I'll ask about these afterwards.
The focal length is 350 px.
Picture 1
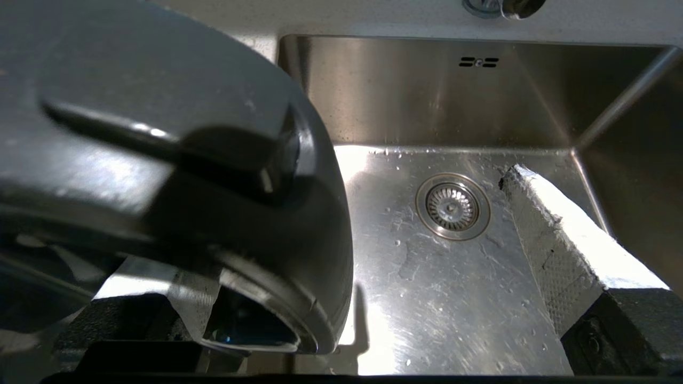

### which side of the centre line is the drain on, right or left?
right

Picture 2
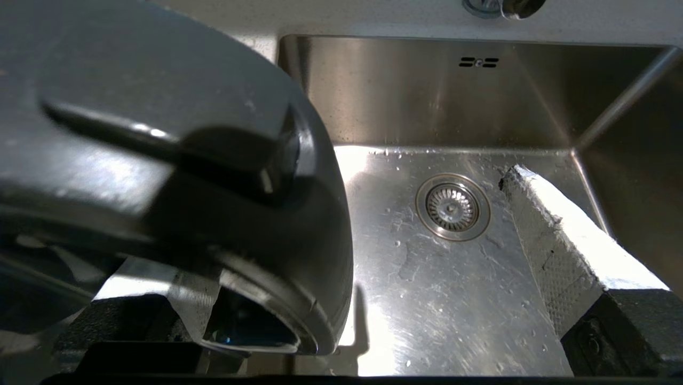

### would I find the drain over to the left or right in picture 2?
right

